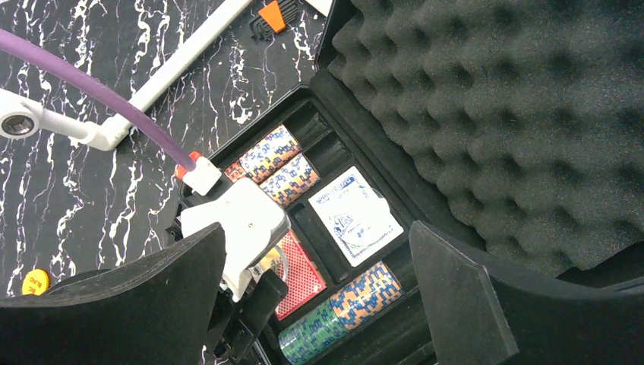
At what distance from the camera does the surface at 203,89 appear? 19.2 in.
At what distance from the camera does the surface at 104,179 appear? 19.9 in.
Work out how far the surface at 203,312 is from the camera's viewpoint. 4.7 in.
